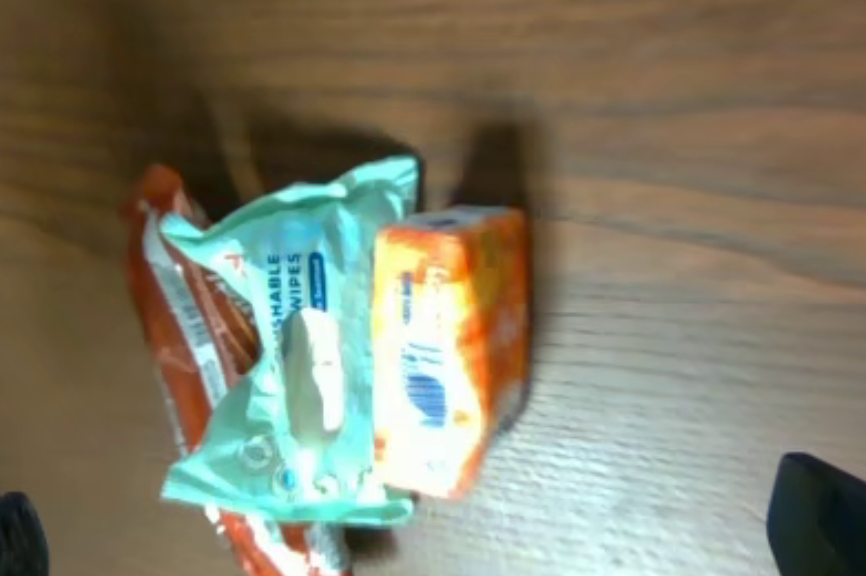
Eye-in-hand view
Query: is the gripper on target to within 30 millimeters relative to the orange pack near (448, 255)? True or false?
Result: True.
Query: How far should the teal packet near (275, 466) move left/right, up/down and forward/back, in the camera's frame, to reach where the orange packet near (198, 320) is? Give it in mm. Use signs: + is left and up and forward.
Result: +31, +46, +23
